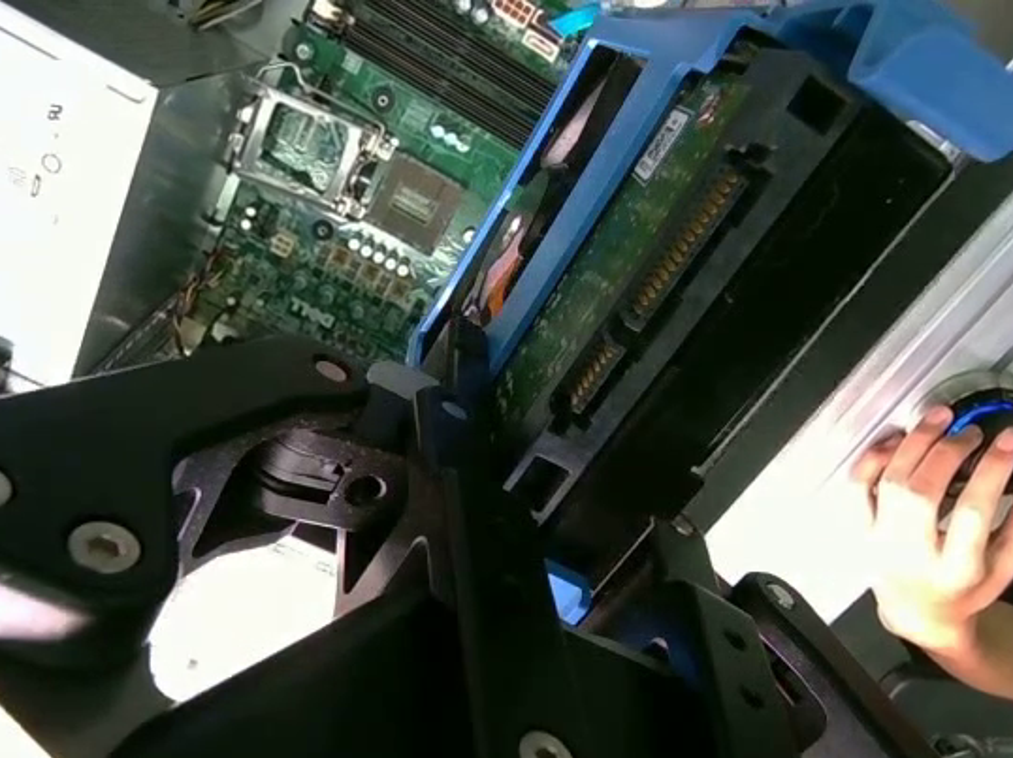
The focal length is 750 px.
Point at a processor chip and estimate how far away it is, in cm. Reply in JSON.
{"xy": [417, 202], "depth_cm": 39.8}
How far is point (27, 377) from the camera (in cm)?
29.6
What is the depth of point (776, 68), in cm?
10.3
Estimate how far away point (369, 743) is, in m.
0.067
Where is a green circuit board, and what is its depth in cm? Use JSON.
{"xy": [680, 151], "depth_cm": 11.7}
